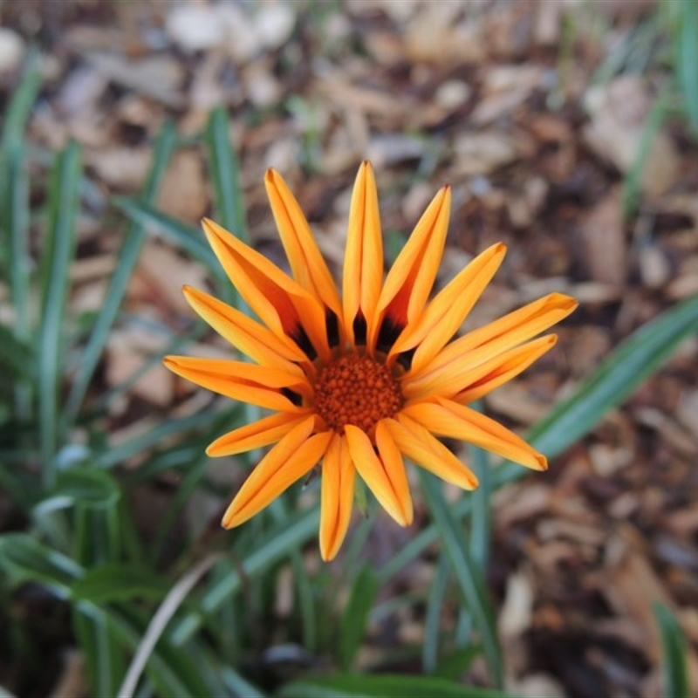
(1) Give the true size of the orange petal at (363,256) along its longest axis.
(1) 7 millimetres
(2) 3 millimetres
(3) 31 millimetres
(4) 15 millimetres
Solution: 3
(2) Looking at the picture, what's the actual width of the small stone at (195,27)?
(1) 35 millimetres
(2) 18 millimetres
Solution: 2
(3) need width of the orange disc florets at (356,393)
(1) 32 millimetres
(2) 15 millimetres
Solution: 2
